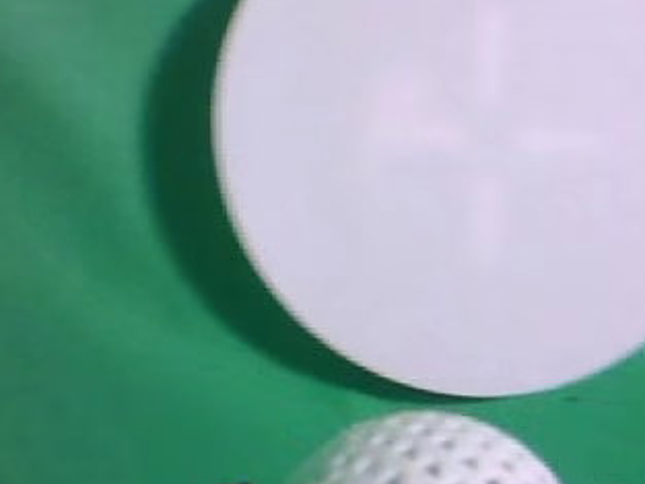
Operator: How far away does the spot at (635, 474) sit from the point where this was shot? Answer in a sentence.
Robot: The estimated depth of the spot at (635, 474) from the camera is 23.6 centimetres.
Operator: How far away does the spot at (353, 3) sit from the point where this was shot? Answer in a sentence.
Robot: The estimated depth of the spot at (353, 3) from the camera is 23.2 centimetres.
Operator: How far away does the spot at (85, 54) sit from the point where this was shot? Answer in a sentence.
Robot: The estimated depth of the spot at (85, 54) from the camera is 25.6 centimetres.
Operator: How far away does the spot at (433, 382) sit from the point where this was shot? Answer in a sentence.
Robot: The estimated depth of the spot at (433, 382) from the camera is 23.7 centimetres.
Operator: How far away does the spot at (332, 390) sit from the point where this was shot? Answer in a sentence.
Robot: The estimated depth of the spot at (332, 390) from the camera is 24.9 centimetres.
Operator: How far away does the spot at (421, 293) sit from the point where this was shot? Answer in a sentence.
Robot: The estimated depth of the spot at (421, 293) from the camera is 23.6 centimetres.
